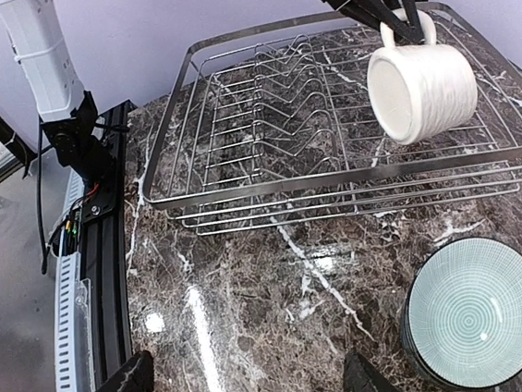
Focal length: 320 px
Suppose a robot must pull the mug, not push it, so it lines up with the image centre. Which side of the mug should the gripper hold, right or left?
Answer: left
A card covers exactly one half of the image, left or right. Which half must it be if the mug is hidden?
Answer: right
